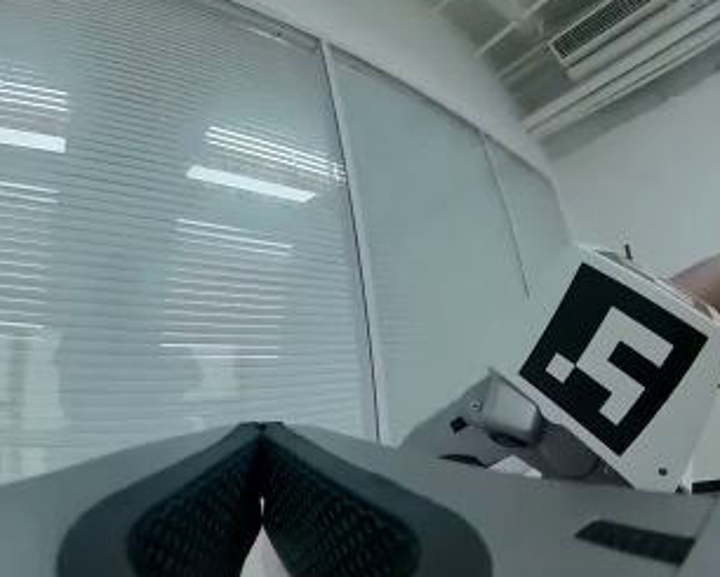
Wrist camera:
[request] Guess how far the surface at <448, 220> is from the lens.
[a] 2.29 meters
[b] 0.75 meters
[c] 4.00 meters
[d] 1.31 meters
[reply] d
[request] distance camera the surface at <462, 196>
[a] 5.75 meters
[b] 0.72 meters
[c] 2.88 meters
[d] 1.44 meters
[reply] d
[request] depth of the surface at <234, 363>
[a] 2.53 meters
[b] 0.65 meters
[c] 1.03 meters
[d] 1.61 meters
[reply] b
